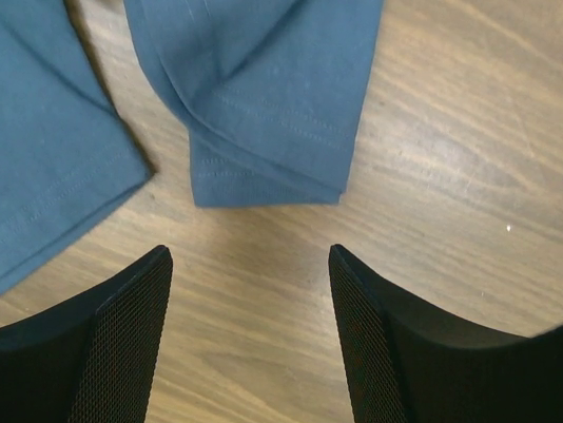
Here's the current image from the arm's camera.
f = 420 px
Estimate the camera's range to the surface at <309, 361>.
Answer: 0.213 meters
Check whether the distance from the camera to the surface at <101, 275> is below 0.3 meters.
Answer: Yes
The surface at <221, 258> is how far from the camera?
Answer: 0.200 meters
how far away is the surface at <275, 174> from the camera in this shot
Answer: 0.188 meters
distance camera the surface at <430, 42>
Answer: 0.178 meters
